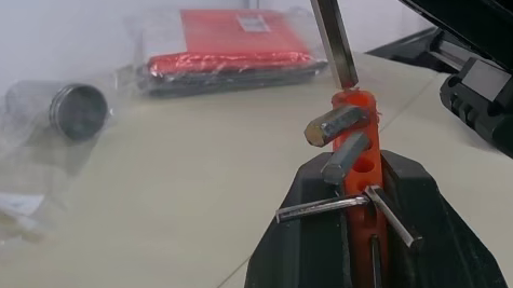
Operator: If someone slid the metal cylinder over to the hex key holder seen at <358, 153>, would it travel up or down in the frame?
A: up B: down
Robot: B: down
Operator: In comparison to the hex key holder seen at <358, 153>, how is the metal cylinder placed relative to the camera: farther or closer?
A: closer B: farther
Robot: B: farther
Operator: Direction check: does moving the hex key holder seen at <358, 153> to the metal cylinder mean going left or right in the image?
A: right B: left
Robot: B: left
